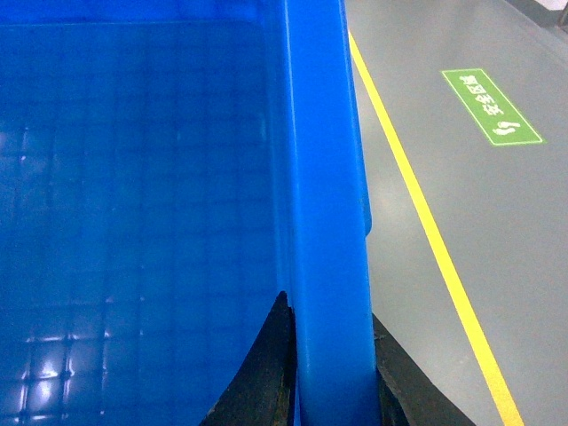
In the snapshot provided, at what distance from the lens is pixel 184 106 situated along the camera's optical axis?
0.852 ft

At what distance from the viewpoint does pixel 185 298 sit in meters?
0.227

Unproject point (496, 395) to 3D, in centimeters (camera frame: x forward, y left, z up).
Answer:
(111.1, -64.4, -54.6)

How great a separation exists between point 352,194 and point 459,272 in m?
1.378

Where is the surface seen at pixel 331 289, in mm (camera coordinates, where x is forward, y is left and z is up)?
(75, -9, -14)

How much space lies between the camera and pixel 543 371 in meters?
1.124

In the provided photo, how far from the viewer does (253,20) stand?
273 millimetres

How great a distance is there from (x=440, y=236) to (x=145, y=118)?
52.63 inches

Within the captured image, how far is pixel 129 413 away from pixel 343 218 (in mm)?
205

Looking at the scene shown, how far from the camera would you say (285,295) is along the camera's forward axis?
92 mm

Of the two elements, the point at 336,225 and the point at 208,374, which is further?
the point at 208,374

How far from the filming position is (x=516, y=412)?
1.083 metres

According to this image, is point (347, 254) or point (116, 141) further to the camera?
point (116, 141)

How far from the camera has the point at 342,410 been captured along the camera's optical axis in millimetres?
72

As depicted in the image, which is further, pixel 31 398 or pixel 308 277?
pixel 31 398

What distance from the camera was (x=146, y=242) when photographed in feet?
0.770

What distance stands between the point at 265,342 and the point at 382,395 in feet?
0.082

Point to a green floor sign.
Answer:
[490,106]
